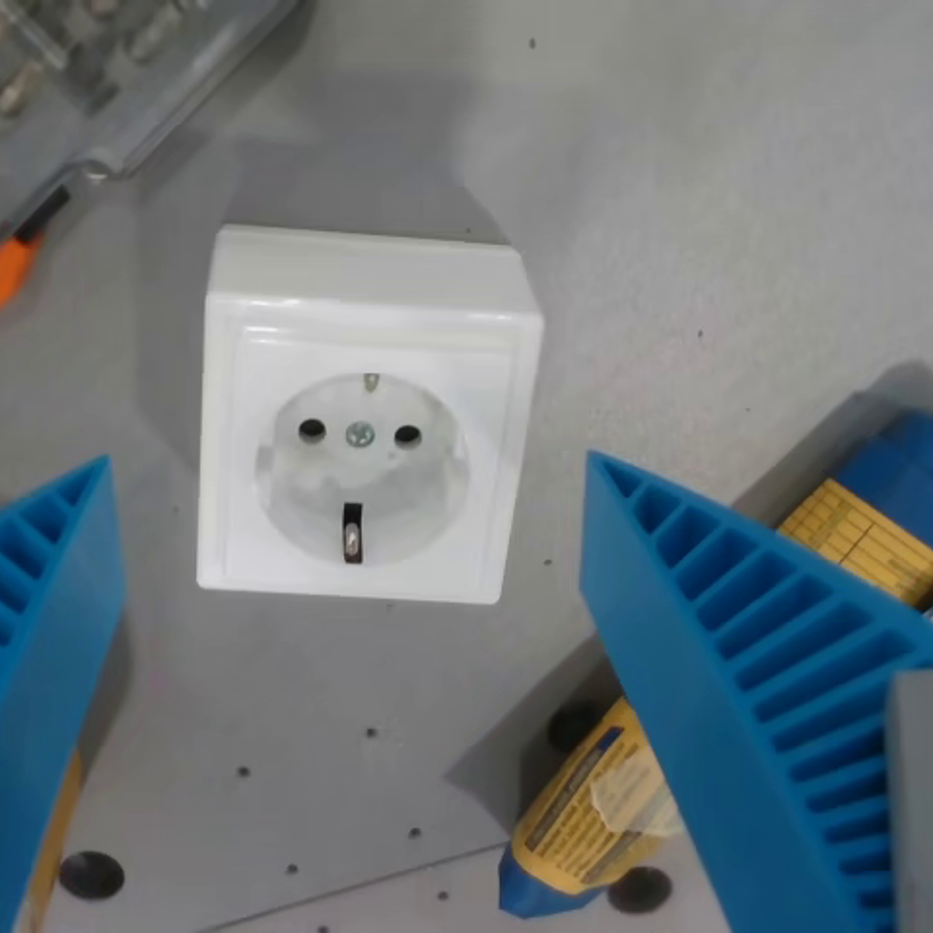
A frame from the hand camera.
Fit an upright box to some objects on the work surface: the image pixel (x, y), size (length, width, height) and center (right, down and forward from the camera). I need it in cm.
1. white power socket: [368, 399], [6.0, 6.0, 5.0], [-2.2, -1.3, 23.8] cm

